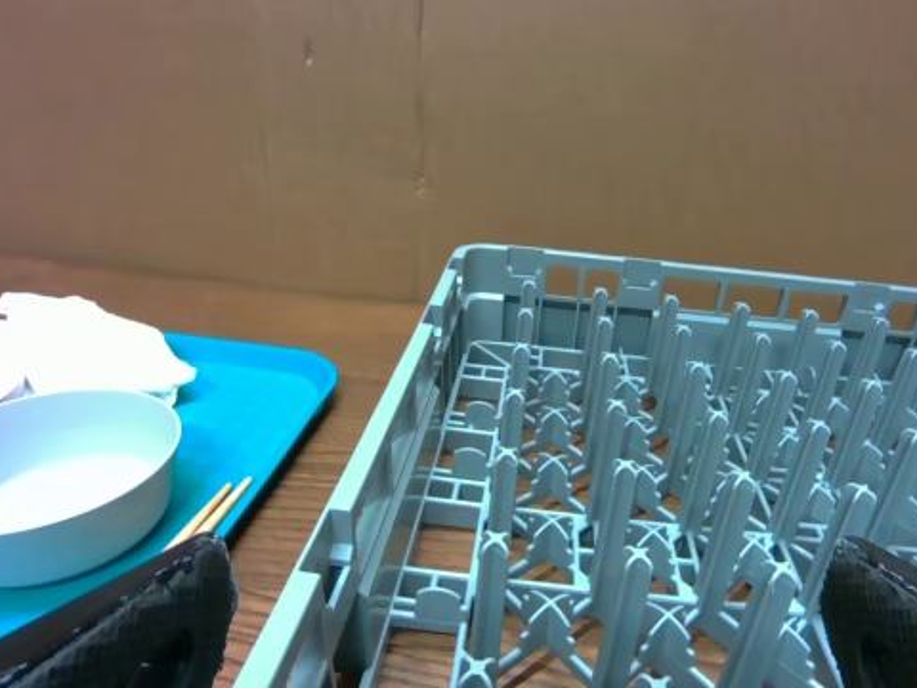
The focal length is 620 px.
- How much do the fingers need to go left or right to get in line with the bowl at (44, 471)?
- 27 centimeters to the left
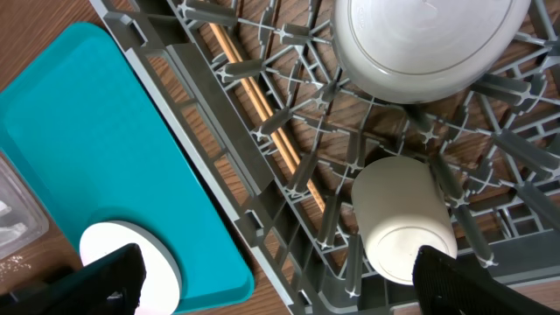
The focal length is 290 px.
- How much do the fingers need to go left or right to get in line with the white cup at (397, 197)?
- 8 centimeters to the right
